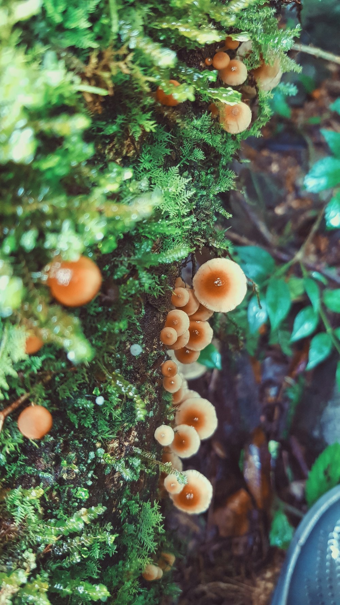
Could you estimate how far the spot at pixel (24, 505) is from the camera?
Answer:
212 mm.
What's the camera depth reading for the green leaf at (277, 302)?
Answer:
370 mm.
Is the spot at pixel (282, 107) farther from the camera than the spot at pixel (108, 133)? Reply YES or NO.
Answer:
YES.
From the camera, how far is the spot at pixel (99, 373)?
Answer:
217 mm.
